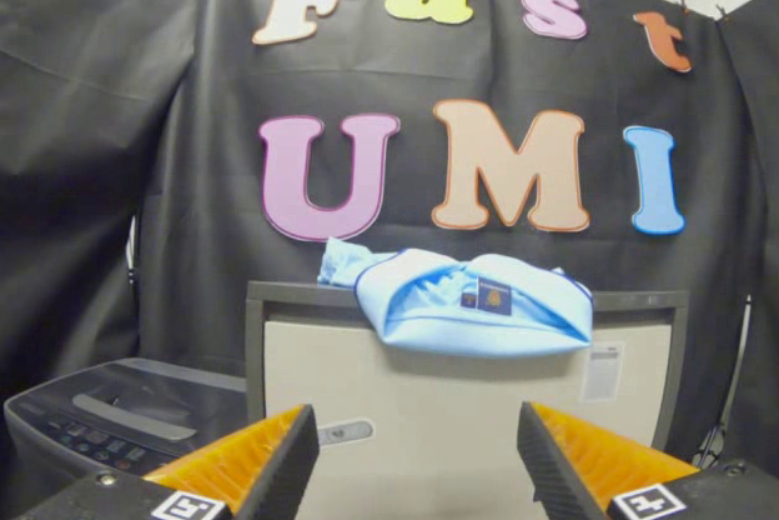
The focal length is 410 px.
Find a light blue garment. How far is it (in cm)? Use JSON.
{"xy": [486, 308], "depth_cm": 27.6}
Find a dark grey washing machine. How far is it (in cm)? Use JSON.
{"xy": [125, 414], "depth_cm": 38.9}
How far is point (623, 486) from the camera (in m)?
0.078
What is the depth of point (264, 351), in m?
0.295
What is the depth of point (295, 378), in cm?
29.3
